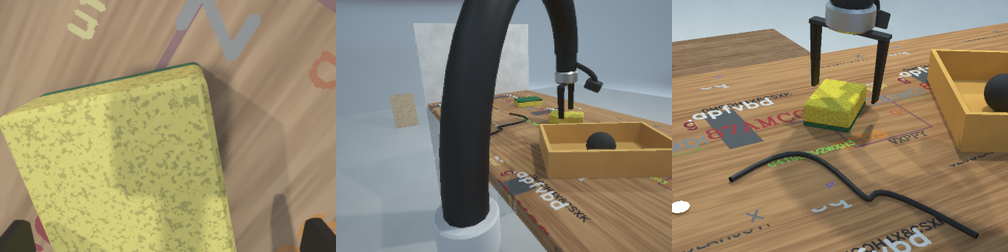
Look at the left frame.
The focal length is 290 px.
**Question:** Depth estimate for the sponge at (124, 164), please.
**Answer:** Roughly 90 millimetres.

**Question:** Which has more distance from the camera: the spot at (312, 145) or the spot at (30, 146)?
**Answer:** Probably the spot at (312, 145).

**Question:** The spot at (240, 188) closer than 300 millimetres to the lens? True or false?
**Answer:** true

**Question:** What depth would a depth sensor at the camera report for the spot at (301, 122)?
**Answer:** The camera is 115 millimetres from the spot at (301, 122).

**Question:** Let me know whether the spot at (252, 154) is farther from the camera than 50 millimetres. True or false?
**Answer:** true

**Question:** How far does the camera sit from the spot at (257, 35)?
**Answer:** 105 millimetres.

